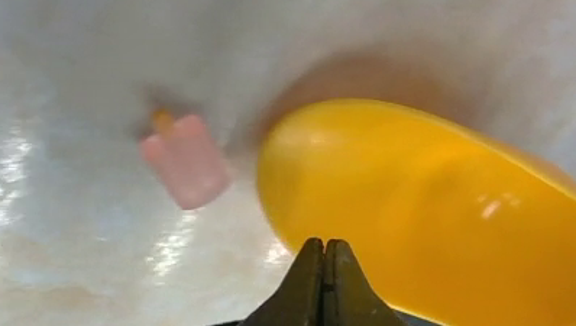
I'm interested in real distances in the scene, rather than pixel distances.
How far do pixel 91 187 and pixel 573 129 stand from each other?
0.663 ft

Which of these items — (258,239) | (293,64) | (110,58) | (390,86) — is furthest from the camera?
(258,239)

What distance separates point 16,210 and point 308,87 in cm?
7.0

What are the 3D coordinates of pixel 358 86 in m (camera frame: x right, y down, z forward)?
(0.018, -0.020, 0.162)

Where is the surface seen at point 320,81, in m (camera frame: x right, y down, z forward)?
(0.008, -0.020, 0.153)

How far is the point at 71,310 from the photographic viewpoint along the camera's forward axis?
16.5 centimetres

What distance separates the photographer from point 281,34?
0.135 metres

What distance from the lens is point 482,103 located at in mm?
202

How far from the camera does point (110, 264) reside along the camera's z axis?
160mm

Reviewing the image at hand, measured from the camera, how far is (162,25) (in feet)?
0.390

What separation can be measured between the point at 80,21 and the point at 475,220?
13.6 centimetres

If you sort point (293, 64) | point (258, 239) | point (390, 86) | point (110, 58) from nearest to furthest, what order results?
point (110, 58)
point (293, 64)
point (390, 86)
point (258, 239)

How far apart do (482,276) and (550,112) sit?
0.256 ft

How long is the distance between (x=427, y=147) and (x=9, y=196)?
0.111 meters

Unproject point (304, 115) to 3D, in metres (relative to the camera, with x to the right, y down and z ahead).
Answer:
(0.004, -0.012, 0.156)

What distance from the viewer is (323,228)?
0.179 metres

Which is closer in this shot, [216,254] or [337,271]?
[337,271]

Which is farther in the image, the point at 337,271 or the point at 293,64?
the point at 293,64

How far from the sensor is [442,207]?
7.72 inches

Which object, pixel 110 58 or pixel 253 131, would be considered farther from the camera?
pixel 253 131

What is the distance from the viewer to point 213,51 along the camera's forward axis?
13.0 cm

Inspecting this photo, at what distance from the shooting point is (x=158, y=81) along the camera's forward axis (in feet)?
0.418
